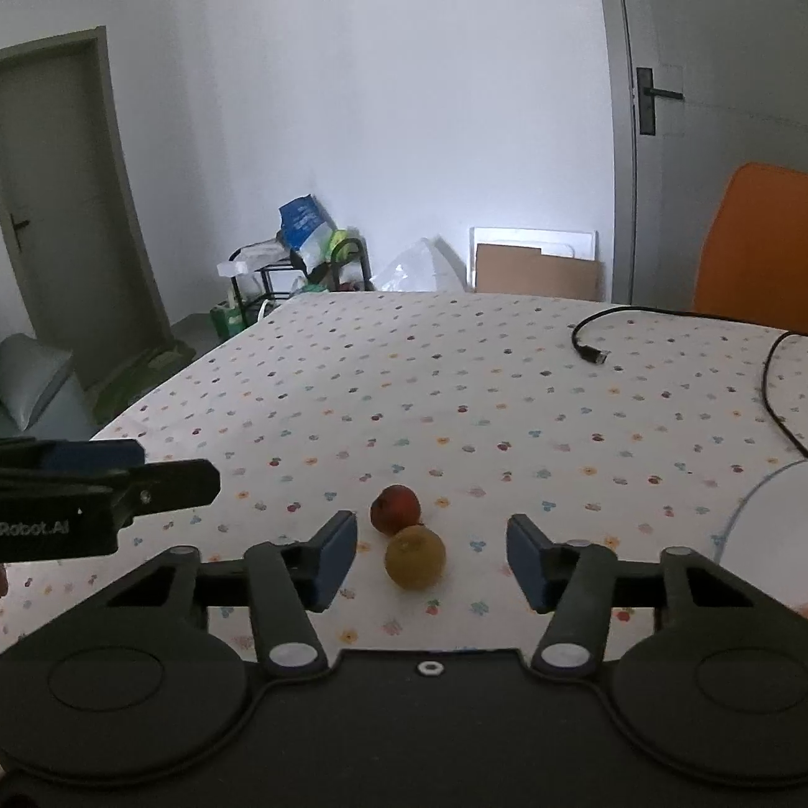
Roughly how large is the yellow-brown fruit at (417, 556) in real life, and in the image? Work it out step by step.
Actual span ≈ 2.8 cm
Edges: (394, 581), (438, 536)
Apparent span = √((438 − 394)² + (581 − 536)²) = 63 px
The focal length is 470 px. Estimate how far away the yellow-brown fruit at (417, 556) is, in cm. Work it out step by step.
Depth = focal length × actual span ÷ apparent span = 470 × 2.8 ÷ 63 = 20.9 cm
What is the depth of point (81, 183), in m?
1.681
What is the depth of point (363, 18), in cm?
124.9
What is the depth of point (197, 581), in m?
0.077
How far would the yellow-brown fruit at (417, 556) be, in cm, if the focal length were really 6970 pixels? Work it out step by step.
Depth = focal length × actual span ÷ apparent span = 6970 × 2.8 ÷ 63 = 309.8 cm
